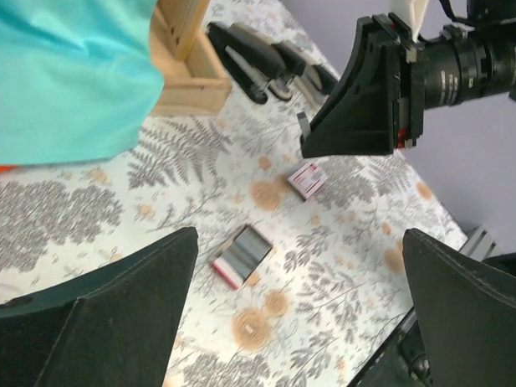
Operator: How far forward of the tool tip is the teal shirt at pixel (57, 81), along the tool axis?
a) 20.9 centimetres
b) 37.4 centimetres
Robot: a
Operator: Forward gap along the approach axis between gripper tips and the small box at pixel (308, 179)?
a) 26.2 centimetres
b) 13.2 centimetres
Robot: a
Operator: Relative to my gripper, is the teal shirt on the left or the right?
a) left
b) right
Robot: a
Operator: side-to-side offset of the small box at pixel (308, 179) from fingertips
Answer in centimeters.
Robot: 0.4 centimetres to the right.
